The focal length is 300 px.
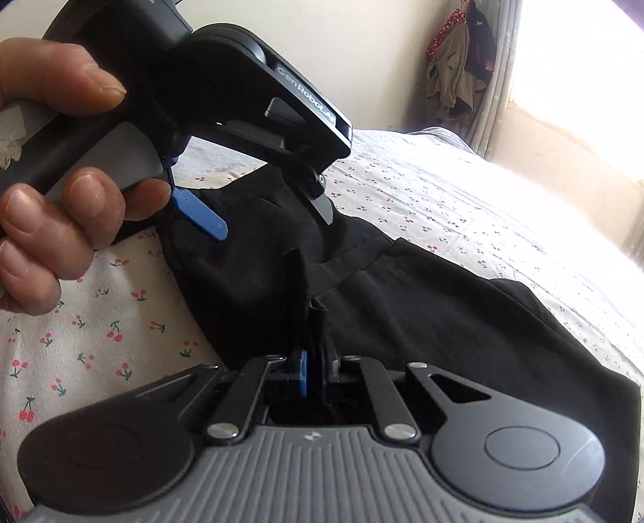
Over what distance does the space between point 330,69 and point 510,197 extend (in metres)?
1.17

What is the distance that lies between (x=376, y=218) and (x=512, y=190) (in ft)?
2.70

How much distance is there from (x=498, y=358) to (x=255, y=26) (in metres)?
1.41

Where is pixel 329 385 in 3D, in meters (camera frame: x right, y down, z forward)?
(0.005, 0.035, 0.092)

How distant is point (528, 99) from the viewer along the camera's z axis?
5.334 ft

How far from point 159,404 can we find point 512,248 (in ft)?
1.79

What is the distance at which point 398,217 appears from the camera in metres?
0.42

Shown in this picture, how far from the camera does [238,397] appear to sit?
0.07 metres

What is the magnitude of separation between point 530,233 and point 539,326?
41.6 cm

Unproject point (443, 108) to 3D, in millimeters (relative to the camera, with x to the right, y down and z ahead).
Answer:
(939, -1211, 1800)

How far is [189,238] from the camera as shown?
23.5 cm

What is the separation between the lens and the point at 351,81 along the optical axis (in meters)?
1.51

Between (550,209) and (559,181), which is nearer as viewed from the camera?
(550,209)

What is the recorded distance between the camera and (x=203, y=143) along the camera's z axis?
0.48m

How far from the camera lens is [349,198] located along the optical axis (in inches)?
16.90

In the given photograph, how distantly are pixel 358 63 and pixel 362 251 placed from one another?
1705mm

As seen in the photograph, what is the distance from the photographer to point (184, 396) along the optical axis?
0.07 m

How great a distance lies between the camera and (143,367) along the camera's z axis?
165 mm

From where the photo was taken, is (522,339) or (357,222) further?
(357,222)

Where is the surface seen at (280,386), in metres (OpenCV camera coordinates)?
(-0.010, 0.035, 0.092)

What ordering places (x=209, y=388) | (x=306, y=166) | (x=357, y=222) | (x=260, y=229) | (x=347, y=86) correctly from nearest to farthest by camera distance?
(x=209, y=388), (x=306, y=166), (x=260, y=229), (x=357, y=222), (x=347, y=86)

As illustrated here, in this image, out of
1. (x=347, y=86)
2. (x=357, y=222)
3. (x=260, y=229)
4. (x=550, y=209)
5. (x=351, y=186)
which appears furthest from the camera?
(x=347, y=86)

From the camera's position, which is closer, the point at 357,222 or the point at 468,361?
the point at 468,361
